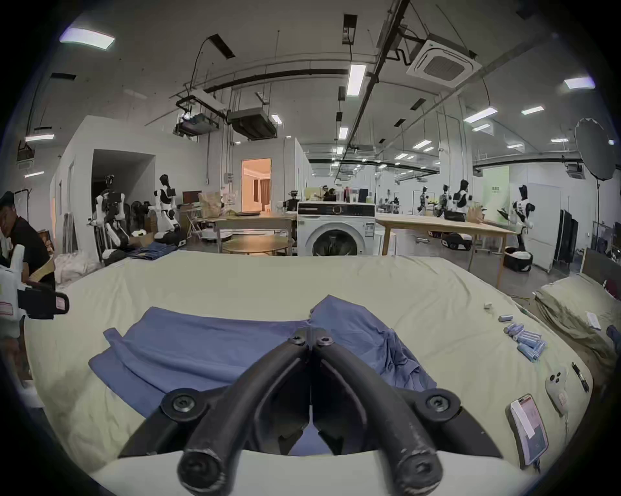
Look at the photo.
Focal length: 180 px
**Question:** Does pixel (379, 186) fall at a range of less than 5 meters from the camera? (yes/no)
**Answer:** no

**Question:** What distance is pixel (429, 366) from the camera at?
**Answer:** 0.26 meters

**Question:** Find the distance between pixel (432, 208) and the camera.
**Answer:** 5.42 meters

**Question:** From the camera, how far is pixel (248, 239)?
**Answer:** 2.03 meters

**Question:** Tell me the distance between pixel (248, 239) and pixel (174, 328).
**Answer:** 1.75 meters

